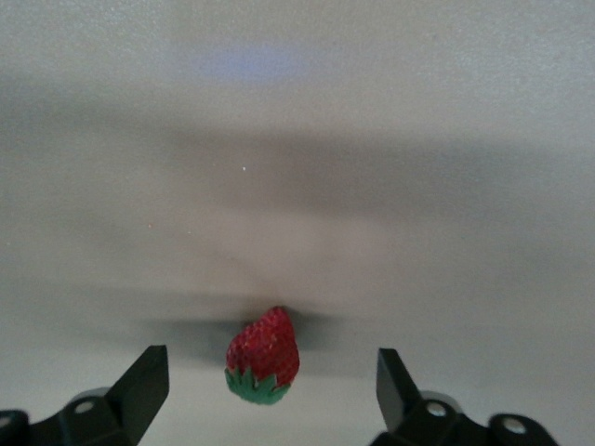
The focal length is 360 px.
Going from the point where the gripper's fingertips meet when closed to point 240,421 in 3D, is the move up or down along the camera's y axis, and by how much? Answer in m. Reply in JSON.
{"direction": "down", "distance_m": 0.044}

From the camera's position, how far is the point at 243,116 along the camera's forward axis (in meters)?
0.134

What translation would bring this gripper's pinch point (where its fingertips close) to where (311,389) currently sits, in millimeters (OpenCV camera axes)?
(17, 25, 19)

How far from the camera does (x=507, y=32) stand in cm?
12.7

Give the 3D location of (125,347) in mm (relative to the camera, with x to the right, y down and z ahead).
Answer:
(-82, 58, 168)

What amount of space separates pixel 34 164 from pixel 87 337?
81 millimetres

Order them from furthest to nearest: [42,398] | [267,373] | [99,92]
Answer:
[42,398] → [267,373] → [99,92]

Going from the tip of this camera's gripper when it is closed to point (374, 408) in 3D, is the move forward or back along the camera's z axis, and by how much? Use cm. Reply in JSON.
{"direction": "forward", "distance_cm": 2.6}

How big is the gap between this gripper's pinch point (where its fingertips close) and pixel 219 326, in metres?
0.029

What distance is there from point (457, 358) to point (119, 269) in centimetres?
16.7

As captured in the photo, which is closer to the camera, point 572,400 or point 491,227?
point 491,227

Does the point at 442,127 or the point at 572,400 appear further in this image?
the point at 572,400

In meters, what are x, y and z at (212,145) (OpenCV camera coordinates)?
(-0.033, -0.030, 0.137)

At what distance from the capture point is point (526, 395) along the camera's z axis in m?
0.192

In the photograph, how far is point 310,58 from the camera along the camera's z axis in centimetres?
12.7

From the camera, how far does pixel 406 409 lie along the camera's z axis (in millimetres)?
112

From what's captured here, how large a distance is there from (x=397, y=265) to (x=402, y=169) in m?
0.043

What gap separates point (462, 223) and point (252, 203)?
90 mm

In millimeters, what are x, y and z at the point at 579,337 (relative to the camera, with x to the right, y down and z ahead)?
(141, 57, 180)

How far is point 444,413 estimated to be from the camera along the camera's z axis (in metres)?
0.102

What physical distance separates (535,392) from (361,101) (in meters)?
0.181

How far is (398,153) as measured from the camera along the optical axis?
0.464 ft

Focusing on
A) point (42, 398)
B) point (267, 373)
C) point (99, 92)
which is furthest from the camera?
point (42, 398)

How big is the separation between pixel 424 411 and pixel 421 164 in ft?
0.290

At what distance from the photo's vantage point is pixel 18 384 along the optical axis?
0.173 metres

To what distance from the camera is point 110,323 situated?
16.3 cm

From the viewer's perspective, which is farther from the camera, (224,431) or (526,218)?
(224,431)
